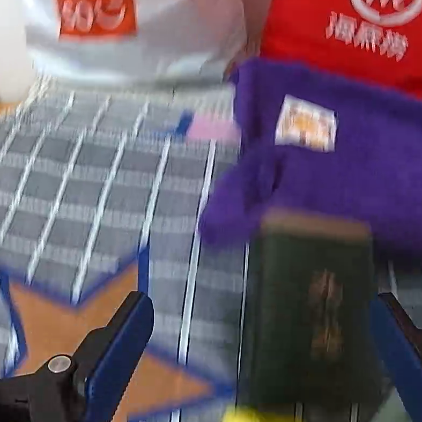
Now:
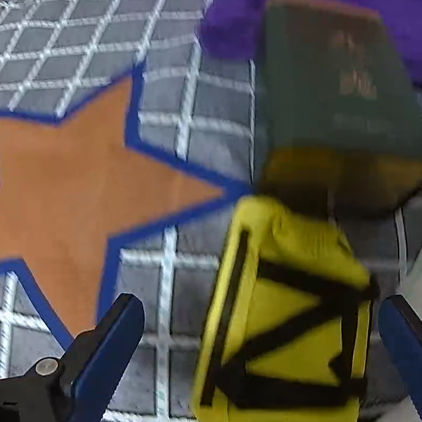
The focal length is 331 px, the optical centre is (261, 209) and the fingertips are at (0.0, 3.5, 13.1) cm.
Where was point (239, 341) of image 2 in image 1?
out of view
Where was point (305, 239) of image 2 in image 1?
out of view
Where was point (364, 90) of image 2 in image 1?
[331, 352]
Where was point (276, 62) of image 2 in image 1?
[265, 301]
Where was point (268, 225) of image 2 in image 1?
out of view
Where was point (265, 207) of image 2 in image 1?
[245, 420]
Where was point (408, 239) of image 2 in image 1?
[359, 421]
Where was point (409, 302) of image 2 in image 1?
out of view
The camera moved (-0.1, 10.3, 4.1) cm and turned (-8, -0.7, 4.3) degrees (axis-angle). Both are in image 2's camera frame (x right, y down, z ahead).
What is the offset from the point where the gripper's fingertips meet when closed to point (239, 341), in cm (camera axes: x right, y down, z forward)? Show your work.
Same point in image 1: out of view, so can't triangulate
Depth by eye ~ 11.7 cm
Right of the camera ~ -0.8 cm
Down from the camera ~ 4.9 cm
From the fingertips = (right, down, depth) - fingertips = (-0.8, 4.9, 11.7) - (0.0, 3.5, 13.1) = (-0.8, 1.4, -1.4) cm
Between the fingers? maybe
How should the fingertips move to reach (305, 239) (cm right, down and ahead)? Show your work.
Same point in image 1: out of view, so can't triangulate
Depth by eye ~ 14.0 cm
Right of the camera = (x - centre x) * depth / focal length = (305 - 261) * 14.0 / 331 = 1.9 cm
Down from the camera = (y - centre y) * depth / focal length = (239 - 209) * 14.0 / 331 = 1.3 cm
From the fingertips = (right, down, depth) - fingertips = (1.9, 1.3, 14.0) - (0.0, 3.5, 13.1) = (1.9, -2.2, 0.9) cm
Between the fingers? no
